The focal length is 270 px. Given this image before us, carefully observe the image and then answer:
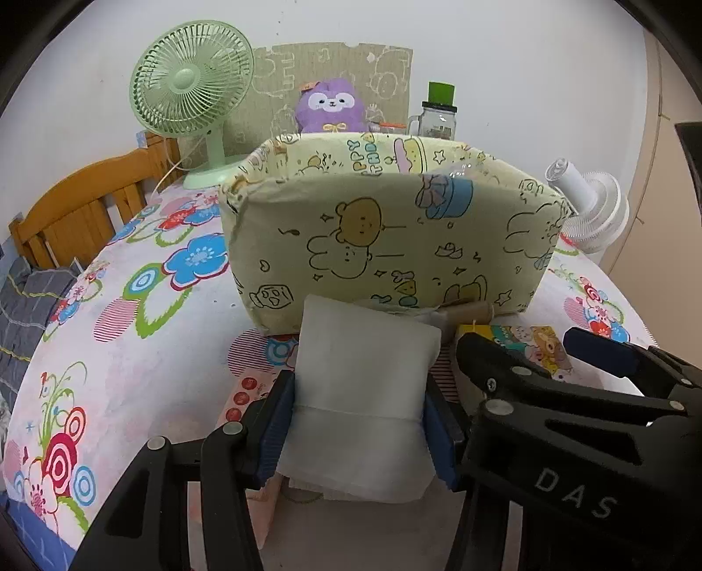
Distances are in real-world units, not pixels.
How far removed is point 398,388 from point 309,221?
76mm

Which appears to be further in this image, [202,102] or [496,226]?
[202,102]

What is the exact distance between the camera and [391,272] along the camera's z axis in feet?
0.442

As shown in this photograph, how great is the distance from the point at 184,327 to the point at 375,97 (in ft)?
1.988

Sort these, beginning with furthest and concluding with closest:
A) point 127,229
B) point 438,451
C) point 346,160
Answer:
point 127,229
point 346,160
point 438,451

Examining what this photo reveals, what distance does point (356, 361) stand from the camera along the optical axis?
10.7 centimetres

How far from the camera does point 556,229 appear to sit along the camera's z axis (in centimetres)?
12.7

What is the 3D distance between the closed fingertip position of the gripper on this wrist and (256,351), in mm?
67

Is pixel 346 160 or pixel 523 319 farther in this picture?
pixel 346 160

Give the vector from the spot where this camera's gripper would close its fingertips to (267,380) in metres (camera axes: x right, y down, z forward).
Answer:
(-0.047, 0.005, 0.008)

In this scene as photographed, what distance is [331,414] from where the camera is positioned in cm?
9.6

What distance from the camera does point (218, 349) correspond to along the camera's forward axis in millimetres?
158

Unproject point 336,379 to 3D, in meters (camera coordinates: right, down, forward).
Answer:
(-0.007, 0.029, 0.103)

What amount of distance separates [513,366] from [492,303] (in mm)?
93

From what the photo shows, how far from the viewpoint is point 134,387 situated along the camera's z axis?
130 millimetres

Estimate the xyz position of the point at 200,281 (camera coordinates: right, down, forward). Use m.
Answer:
(-0.134, -0.022, 0.207)

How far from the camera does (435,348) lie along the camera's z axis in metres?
0.118

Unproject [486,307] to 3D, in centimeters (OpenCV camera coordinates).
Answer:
(8.1, 0.1, 15.0)

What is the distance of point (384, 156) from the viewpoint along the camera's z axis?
0.223m

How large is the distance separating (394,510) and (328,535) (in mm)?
32

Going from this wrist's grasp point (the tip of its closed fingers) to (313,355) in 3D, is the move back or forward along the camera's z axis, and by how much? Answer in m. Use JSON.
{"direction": "back", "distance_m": 0.021}

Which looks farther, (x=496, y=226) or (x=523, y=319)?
(x=523, y=319)

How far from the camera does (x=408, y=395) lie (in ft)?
0.320

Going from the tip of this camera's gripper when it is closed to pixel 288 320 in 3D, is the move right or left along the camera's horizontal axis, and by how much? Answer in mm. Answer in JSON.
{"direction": "left", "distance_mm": 37}

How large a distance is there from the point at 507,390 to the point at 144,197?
0.824 metres

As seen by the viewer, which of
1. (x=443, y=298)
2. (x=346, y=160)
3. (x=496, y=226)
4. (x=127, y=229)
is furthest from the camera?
(x=127, y=229)
